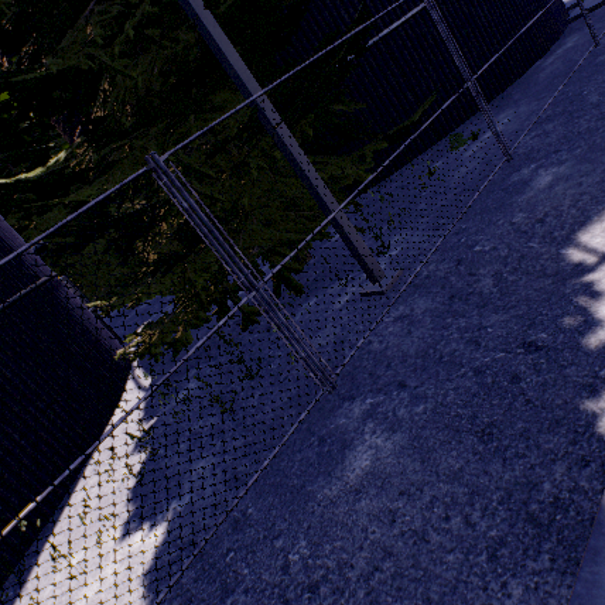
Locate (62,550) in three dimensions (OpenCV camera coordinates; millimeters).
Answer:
(-3078, 3163, 6157)

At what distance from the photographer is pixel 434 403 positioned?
4.15m

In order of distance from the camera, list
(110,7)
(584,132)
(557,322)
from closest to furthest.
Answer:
1. (557,322)
2. (584,132)
3. (110,7)

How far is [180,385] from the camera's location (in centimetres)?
847

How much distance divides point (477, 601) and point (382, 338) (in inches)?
114

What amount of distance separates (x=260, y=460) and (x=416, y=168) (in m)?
8.07

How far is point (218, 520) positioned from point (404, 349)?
99.9 inches

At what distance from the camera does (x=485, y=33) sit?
36.2 ft

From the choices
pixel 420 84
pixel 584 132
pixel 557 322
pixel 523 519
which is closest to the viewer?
pixel 523 519

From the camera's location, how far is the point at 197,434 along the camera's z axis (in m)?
6.45

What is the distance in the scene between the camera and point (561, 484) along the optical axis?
10.5 feet

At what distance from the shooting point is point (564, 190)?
18.6 feet

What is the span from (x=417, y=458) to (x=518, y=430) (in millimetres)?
822

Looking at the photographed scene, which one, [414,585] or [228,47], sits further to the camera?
[228,47]

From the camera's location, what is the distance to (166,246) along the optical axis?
8.51 meters

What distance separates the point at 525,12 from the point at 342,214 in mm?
10190

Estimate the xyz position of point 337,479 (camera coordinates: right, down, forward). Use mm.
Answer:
(312, 1538, 4117)

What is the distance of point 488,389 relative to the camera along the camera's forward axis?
159 inches

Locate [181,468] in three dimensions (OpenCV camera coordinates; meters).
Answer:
(-1.52, 2.08, 5.95)

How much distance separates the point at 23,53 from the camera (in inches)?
295

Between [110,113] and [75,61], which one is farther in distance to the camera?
[110,113]

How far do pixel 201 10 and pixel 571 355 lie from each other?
543cm

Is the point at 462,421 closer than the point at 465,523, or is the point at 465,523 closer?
the point at 465,523
